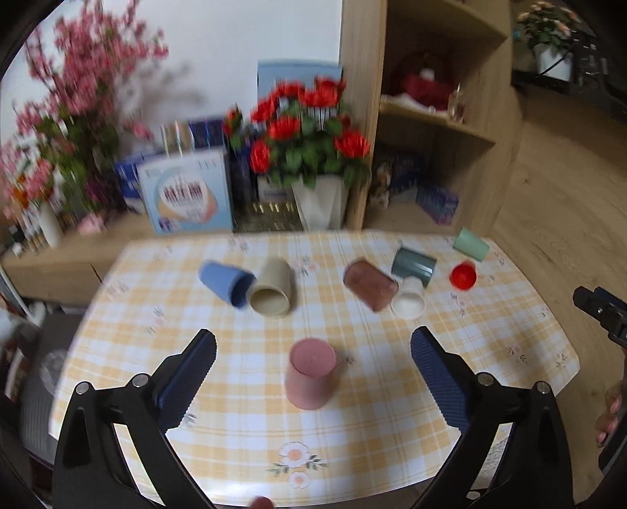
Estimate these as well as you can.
For point <146, 348> and point <169, 153>, whose distance to the camera is larger?
Answer:
point <169, 153>
Point <338, 62> — depth, in inches?
Answer:
25.3
In this picture, how far from the camera is point <435, 157>, in inches?
Answer:
33.4
Need depth of point <344, 143> from the camera. Give it in inches.
Answer:
18.1
